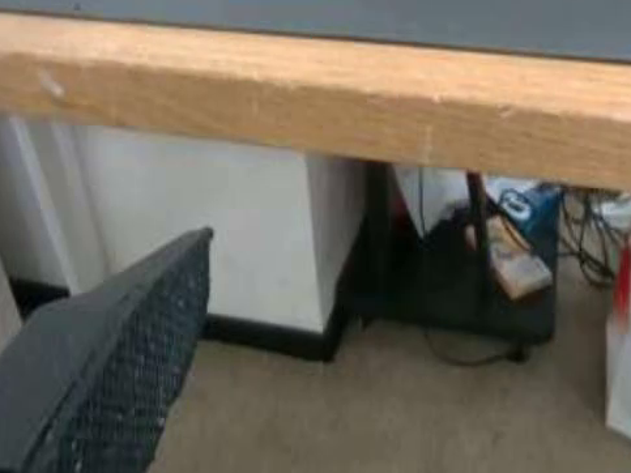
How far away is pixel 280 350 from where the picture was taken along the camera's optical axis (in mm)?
1299

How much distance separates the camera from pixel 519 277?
1218 millimetres

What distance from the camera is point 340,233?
1.289 meters

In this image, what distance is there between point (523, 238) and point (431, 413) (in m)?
0.356

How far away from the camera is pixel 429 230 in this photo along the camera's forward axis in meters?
1.364

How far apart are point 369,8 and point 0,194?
121.8cm

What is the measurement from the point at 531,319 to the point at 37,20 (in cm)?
104.9

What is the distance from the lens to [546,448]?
1064 mm

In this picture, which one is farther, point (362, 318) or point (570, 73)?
point (362, 318)

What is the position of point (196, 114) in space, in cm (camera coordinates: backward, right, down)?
(-25.7, -4.5, -3.6)

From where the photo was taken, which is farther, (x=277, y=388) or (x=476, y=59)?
(x=277, y=388)

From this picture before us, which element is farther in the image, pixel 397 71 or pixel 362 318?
pixel 362 318

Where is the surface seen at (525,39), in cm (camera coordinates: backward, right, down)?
(-24.1, 8.3, -5.9)

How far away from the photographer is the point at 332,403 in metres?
1.204

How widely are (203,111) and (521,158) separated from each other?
12.3 centimetres

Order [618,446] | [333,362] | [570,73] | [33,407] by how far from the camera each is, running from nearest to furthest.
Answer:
1. [33,407]
2. [570,73]
3. [618,446]
4. [333,362]

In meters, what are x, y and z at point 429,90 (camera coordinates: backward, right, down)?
(-0.221, 0.040, -0.039)

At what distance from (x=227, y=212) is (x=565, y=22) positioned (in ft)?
3.291

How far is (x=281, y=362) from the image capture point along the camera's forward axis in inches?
51.03

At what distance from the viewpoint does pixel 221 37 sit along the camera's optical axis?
273mm

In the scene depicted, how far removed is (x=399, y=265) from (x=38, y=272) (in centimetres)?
73.4

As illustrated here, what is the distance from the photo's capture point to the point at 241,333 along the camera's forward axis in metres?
1.320

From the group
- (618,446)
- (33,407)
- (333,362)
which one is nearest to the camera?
(33,407)
